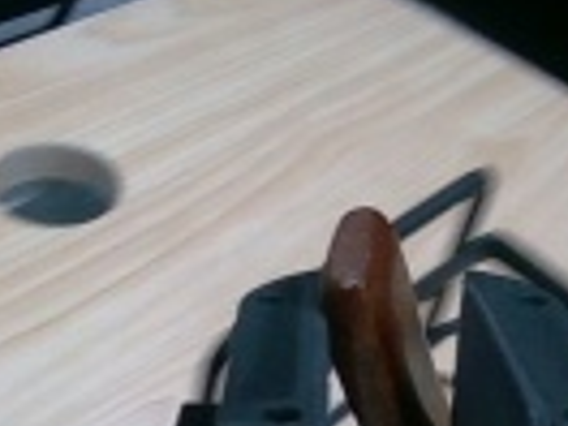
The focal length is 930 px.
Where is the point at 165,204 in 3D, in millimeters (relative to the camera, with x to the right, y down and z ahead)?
(-45, -3, 362)

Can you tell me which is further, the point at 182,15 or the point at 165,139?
the point at 182,15

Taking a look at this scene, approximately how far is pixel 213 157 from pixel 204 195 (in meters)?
0.026

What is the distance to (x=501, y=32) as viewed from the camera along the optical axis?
4.523 feet

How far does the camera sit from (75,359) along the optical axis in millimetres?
296

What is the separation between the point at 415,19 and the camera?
1.695ft

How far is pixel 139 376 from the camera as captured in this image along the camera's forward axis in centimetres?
29.6

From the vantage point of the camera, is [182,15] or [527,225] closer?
[527,225]

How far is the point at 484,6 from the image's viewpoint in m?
1.381

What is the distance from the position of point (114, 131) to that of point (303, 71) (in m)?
0.106

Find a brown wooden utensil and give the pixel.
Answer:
(376, 311)

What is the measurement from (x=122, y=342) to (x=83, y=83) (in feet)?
0.490

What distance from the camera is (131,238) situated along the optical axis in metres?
0.344

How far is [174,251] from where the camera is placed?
1.126 feet

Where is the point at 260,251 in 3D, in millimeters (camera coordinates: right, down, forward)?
(-9, 15, 352)

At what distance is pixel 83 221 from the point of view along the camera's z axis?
34.7cm
